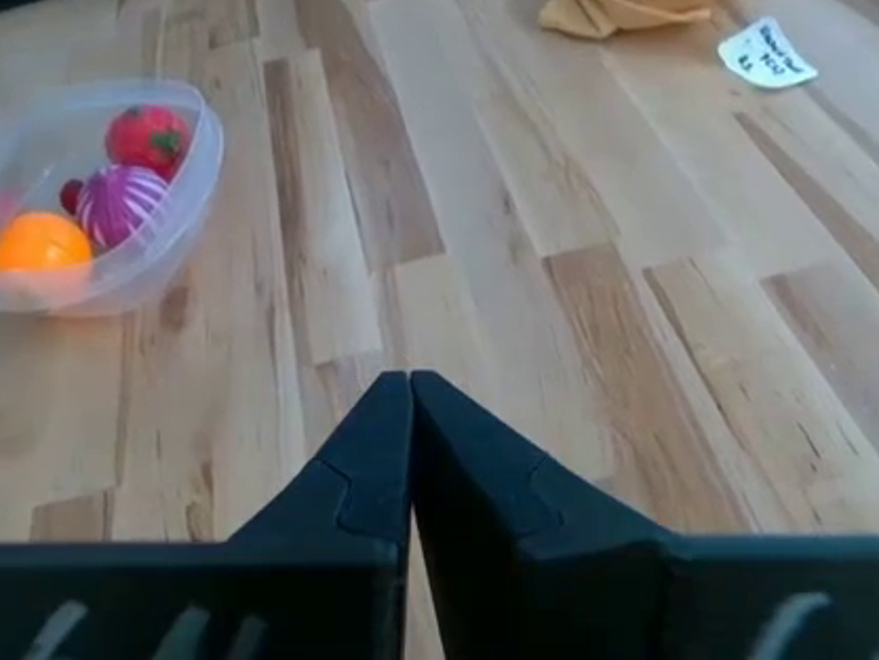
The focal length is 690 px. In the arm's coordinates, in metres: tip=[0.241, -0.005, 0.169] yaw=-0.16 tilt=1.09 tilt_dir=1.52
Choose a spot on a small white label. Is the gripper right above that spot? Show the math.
Small white label: at (770, 53)
Where the gripper would land: below the image
Offset right in the image ≈ 0.214 m
Offset up in the image ≈ 0.323 m
Image right, in the arm's axes = (cos(yaw), sin(yaw)) = (cos(-0.16), sin(-0.16)) = (0.987, -0.159)
Image up, in the arm's axes = (-sin(yaw), cos(yaw)) = (0.159, 0.987)
Move = offset right · image right + offset up · image up = 0.214 · (0.987, -0.159) + 0.323 · (0.159, 0.987) = (0.263, 0.285) m
Goal = tip + move = (0.241, -0.005) + (0.263, 0.285) = (0.504, 0.280) m
Length of the move = √(0.263² + 0.285²) = 0.388 m
Lined up (within 0.02 m)? 0.388 ≥ 0.02, so no
